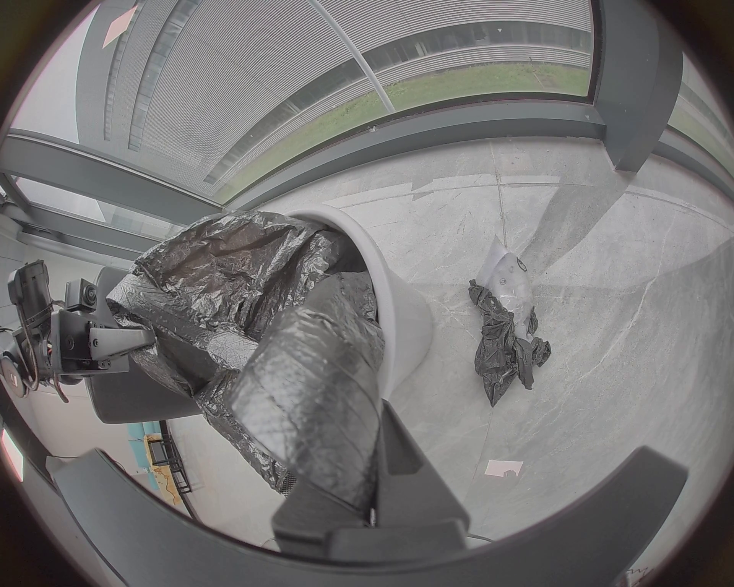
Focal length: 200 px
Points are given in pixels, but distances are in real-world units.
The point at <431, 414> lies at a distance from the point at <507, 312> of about 21.3 cm.
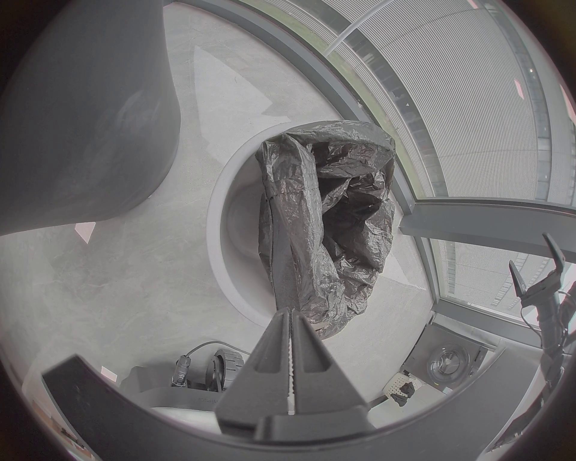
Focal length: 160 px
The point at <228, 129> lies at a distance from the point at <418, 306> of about 161.5 cm.
